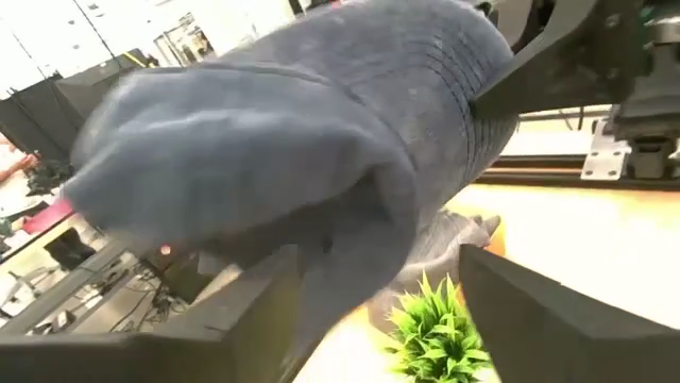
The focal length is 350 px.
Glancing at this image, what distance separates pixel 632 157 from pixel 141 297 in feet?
9.316

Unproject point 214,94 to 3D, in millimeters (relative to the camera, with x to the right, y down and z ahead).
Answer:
(-48, -37, 127)

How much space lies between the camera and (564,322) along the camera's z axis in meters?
0.060

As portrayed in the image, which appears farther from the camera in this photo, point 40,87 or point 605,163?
point 40,87

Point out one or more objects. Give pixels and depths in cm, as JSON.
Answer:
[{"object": "hat", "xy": [299, 160], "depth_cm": 12.1}]

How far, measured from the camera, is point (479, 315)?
0.091m

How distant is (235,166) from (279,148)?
0.017 meters

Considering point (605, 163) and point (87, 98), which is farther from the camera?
point (87, 98)

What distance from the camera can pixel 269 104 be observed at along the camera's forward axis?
125mm

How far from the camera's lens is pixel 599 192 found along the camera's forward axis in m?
0.547

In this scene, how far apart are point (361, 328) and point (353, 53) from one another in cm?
47.2

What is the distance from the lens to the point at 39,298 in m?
1.941

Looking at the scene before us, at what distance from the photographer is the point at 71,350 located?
1.37 inches

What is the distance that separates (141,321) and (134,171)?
2.635 m

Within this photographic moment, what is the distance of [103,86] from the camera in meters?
2.210

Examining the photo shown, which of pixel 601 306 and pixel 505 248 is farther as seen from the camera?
pixel 505 248

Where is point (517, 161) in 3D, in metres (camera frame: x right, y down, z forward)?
(0.342, -0.066, 0.668)

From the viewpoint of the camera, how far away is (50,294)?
6.396ft
